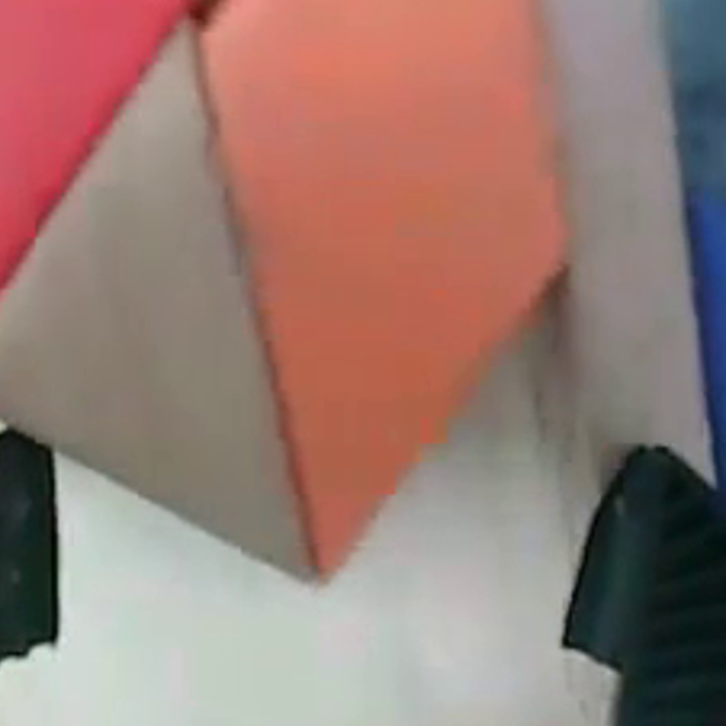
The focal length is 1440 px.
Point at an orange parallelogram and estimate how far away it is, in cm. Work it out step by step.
Location: (383, 146)
Edge pixels: (213, 139), (550, 87)
Apparent size = sqrt((550 - 213)^2 + (139 - 87)^2) = 341 px
True size: about 2.8 cm
Depth = focal length * true size / apparent size = 1440 * 2.8 / 341 = 11.8 cm
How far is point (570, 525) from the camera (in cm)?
13.4
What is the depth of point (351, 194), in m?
0.12
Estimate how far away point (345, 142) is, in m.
0.12
